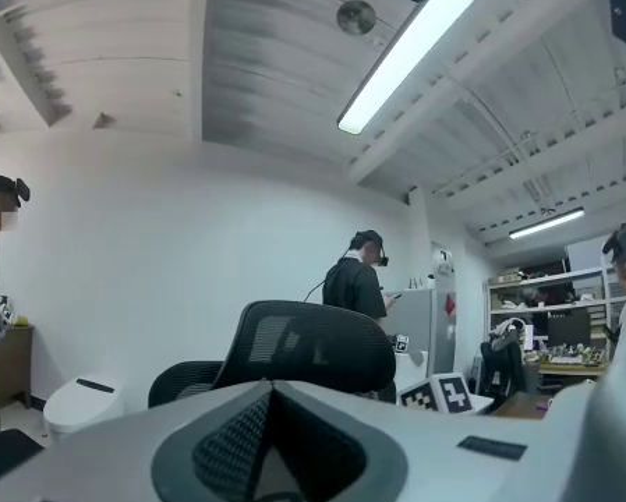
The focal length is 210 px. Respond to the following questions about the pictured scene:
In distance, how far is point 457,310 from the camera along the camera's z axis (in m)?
3.59

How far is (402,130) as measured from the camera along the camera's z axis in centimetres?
244.4

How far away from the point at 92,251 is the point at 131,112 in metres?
2.00

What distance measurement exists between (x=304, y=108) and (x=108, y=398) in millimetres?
3903

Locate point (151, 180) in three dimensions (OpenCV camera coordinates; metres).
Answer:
(-1.986, -0.952, 2.137)

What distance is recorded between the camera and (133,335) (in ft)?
5.47

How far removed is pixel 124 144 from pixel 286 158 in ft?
7.67

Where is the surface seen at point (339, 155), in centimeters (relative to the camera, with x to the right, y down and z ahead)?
(44.2, -151.5, 326.5)

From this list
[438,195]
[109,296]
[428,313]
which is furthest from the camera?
[438,195]

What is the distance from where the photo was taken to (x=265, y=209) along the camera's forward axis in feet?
8.83

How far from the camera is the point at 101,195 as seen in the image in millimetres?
1799

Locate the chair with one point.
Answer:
(301, 343)

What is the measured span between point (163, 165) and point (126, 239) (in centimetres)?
108.6

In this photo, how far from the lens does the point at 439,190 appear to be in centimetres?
394.7

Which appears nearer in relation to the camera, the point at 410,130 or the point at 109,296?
the point at 109,296

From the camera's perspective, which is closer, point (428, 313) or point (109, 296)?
point (109, 296)

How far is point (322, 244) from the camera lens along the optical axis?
9.584ft

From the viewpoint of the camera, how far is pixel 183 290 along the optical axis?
6.690 ft
